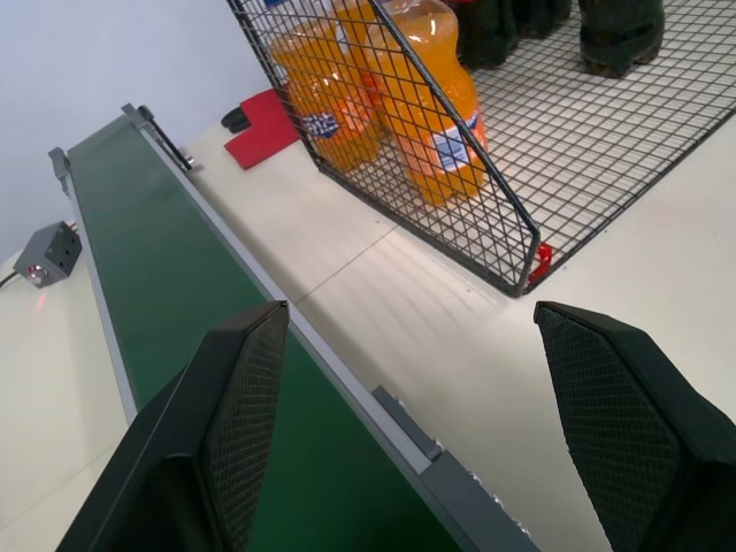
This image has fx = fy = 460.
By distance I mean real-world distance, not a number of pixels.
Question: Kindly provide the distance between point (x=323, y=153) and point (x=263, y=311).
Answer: Close to 33.3 cm.

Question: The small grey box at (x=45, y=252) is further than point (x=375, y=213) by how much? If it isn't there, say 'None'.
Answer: 12.0 cm more distance.

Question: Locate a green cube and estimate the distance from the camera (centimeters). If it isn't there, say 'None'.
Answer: None

